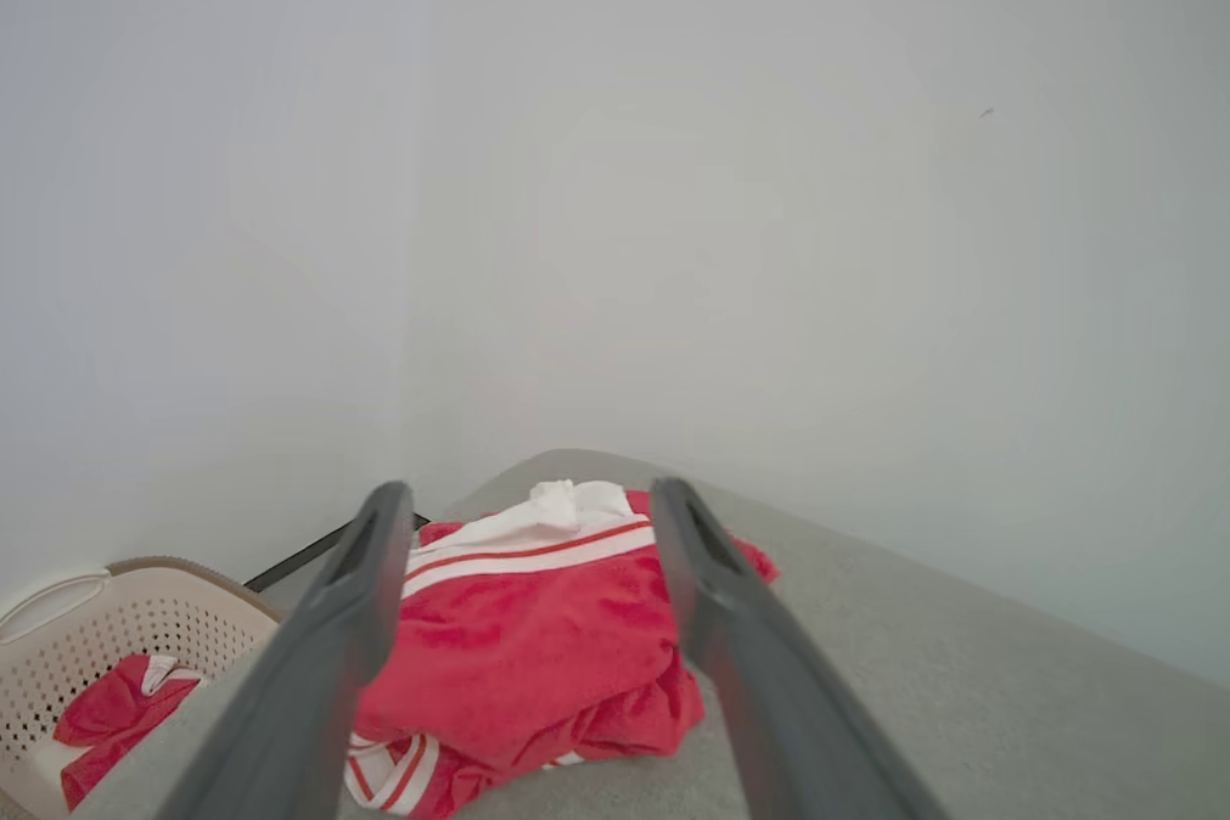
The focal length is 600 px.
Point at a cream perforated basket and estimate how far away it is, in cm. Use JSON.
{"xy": [157, 605], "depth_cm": 66.5}
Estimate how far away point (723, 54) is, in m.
0.51
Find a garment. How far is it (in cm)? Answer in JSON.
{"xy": [535, 681], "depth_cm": 22.6}
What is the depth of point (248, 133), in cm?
57.1
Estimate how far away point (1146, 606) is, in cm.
51.1
